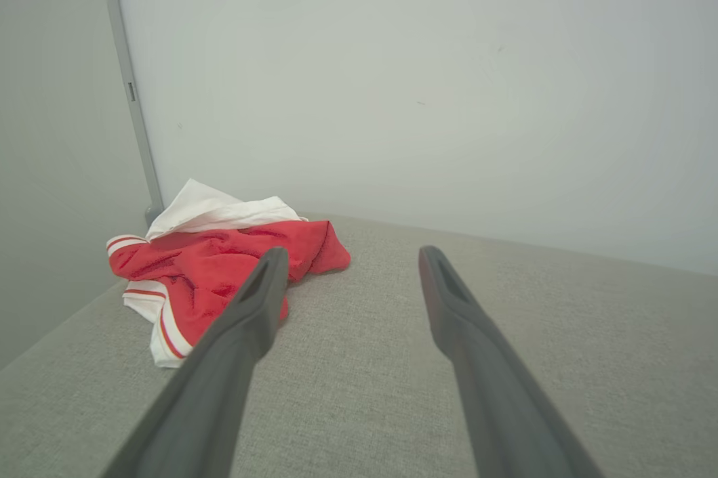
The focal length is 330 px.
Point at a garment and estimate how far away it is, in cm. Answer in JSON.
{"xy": [187, 269], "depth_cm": 28.2}
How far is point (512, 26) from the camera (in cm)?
49.5
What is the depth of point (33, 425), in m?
0.211
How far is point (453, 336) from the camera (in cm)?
7.8
